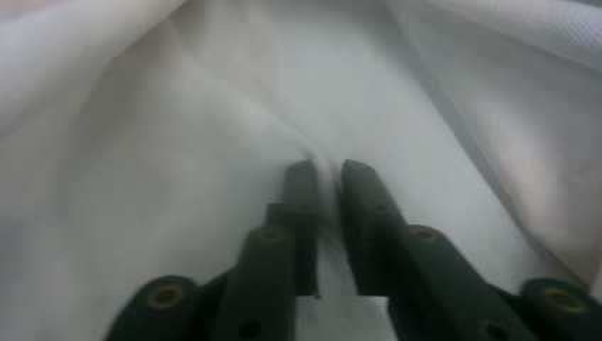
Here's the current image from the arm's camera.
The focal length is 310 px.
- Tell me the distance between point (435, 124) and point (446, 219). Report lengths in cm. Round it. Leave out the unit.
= 4
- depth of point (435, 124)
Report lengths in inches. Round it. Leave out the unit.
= 5
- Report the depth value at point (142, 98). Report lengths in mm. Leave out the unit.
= 140
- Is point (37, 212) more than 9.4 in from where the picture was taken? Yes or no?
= No.
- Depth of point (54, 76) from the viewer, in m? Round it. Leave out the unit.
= 0.10
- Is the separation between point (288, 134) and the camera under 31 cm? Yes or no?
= Yes.
